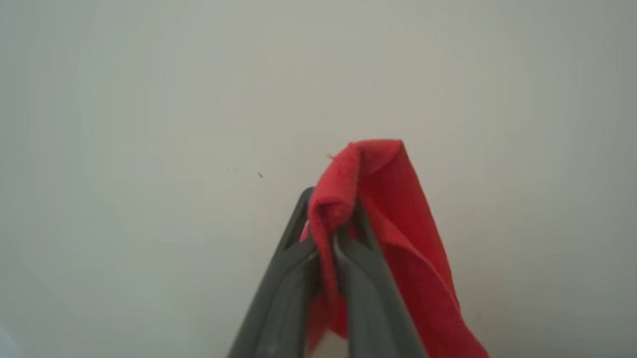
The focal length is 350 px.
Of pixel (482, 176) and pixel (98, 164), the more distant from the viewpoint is pixel (98, 164).
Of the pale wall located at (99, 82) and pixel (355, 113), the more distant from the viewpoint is the pale wall located at (99, 82).
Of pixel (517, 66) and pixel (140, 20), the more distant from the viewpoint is pixel (140, 20).
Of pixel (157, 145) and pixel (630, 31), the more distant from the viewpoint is pixel (157, 145).
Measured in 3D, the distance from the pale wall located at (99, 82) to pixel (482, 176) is 39 centimetres.
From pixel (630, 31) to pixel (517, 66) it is 8 centimetres.
